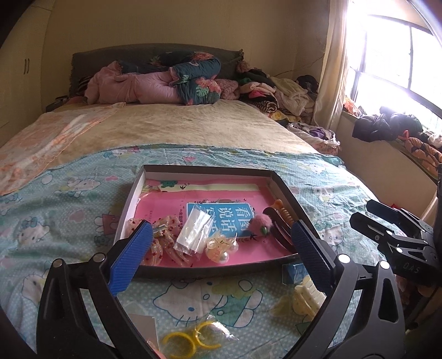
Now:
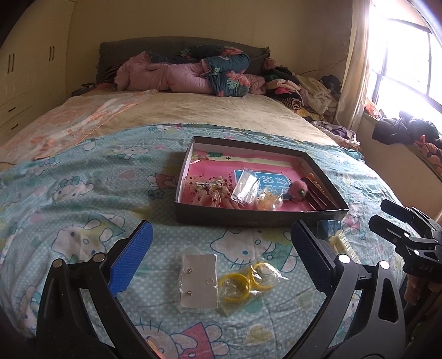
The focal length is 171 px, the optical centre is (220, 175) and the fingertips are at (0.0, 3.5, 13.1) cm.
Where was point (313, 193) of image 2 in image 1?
[279, 226]
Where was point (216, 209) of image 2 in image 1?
[153, 267]
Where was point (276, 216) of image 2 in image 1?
[227, 268]
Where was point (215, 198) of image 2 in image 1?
[154, 251]
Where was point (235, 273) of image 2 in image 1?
[179, 332]
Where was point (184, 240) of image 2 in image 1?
[127, 296]
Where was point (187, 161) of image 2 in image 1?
[134, 199]
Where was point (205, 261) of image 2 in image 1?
[144, 323]
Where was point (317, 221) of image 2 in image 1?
[281, 264]
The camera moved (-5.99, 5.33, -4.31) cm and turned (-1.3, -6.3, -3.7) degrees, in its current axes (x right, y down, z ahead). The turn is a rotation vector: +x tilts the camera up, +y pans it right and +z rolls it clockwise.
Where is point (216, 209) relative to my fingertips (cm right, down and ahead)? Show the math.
Match in image 1: (153, 267)
Lens distortion: too large to triangulate
Estimated depth ≈ 21.5 cm
Right of the camera = (x - centre x) * depth / focal length = (216 - 220) * 21.5 / 171 = -0.5 cm
Down from the camera = (y - centre y) * depth / focal length = (209 - 175) * 21.5 / 171 = 4.3 cm
From the fingertips = (right, down, depth) - fingertips = (-0.5, 4.3, 21.5) - (0.0, 3.5, 13.1) = (-0.5, 0.8, 8.4) cm
Between the fingers? no
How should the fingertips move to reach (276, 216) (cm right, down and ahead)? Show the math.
Match in image 1: (227, 268)
Lens distortion: too large to triangulate
Estimated depth ≈ 23.0 cm
Right of the camera ≈ 8.1 cm
Down from the camera ≈ 5.8 cm
From the fingertips = (right, down, depth) - fingertips = (8.1, 5.8, 23.0) - (0.0, 3.5, 13.1) = (8.1, 2.3, 9.9) cm
Between the fingers? no
